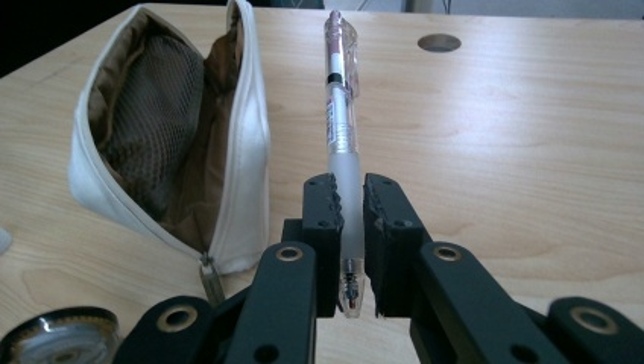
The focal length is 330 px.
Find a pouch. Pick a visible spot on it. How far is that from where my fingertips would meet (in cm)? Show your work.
Where the fingertips would meet: at (347, 200), depth ≈ 11.2 cm
Pouch: at (169, 170), depth ≈ 18.9 cm
Forward = object depth - fingertip depth = 18.9 - 11.2 = 7.7 cm
Right of the fingertips ≈ -9.6 cm
Down from the fingertips ≈ -1.3 cm
Distance = sqrt(forward^2 + right^2 + down^2) = sqrt(7.7^2 + (-9.6)^2 + (-1.3)^2) = 12.4 cm
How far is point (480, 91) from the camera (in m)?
0.319
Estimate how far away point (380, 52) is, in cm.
39.2
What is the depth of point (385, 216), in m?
0.080
